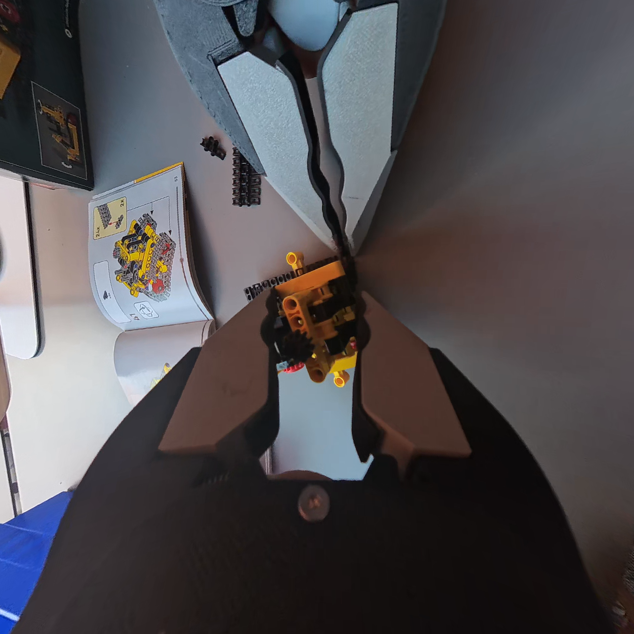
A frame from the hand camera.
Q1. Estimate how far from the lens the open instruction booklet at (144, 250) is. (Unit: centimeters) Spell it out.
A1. Twenty centimetres.

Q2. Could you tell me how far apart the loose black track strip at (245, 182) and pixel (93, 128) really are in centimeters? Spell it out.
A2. Fifteen centimetres.

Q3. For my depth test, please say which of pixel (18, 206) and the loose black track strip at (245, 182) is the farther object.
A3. Pixel (18, 206).

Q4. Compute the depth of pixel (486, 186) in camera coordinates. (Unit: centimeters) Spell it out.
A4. Fourteen centimetres.

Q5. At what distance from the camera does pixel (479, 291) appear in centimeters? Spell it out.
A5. Fifteen centimetres.

